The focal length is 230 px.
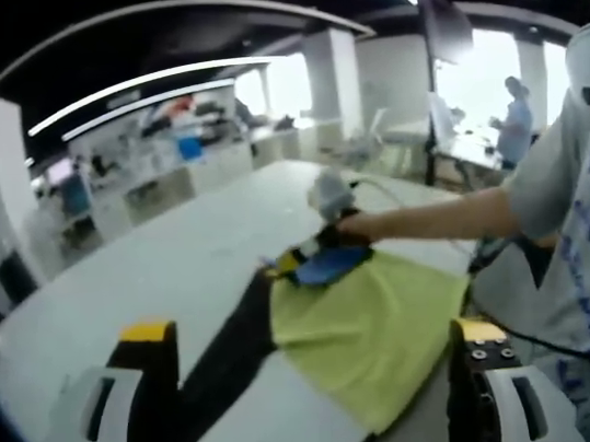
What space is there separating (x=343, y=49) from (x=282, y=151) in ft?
8.53

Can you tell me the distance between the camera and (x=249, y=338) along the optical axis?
0.38 meters

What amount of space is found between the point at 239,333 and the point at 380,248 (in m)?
0.39

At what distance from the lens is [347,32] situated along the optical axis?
3.60 m

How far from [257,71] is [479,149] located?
5574mm

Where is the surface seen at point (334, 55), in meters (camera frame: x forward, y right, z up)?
(3.536, 0.681, 3.135)

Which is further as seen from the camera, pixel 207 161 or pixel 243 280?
pixel 207 161

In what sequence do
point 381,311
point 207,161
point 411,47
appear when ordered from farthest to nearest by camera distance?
1. point 411,47
2. point 207,161
3. point 381,311

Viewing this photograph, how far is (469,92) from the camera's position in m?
2.53

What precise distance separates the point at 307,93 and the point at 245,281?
15.877ft

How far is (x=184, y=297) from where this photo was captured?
0.51 m

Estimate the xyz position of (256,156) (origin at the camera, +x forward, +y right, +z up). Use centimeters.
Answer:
(401.0, -69.0, 113.8)

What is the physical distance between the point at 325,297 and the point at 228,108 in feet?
17.13

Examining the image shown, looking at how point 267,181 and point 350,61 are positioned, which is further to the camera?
point 350,61

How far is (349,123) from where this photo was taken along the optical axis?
13.635ft

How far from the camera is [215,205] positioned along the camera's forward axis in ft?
3.25

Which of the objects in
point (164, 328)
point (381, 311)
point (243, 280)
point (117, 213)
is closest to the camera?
point (164, 328)

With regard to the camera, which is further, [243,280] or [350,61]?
[350,61]

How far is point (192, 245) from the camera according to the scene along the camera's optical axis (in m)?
0.72

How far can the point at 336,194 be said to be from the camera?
36.2cm

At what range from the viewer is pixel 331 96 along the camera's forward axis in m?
4.05

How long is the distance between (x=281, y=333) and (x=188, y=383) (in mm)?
201

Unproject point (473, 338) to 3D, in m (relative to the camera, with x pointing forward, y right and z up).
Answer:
(0.070, 0.078, -0.052)
